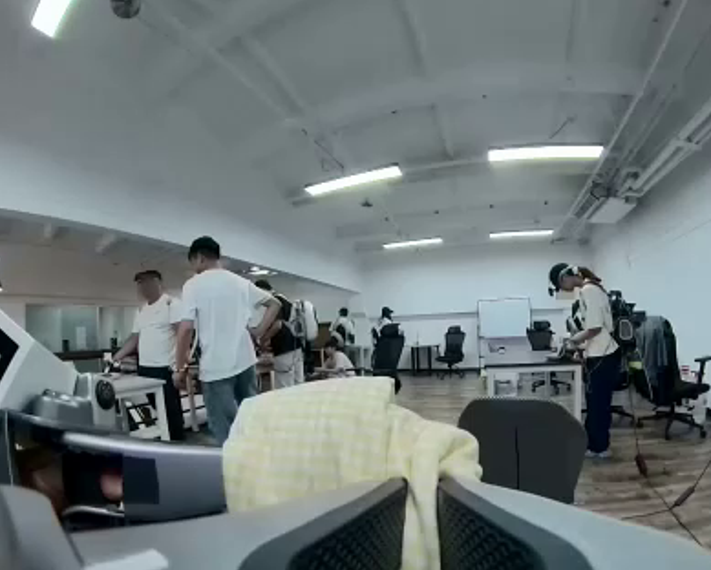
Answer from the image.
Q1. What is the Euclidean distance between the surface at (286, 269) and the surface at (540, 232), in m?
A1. 4.513 m.

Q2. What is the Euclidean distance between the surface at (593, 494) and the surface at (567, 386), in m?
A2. 3.189 m.

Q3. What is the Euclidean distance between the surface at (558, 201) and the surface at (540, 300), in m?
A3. 1.920 m.

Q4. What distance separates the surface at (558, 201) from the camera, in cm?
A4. 411.2 cm.

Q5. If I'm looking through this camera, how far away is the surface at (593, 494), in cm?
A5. 86.6 cm.

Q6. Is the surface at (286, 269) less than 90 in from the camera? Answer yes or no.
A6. No.

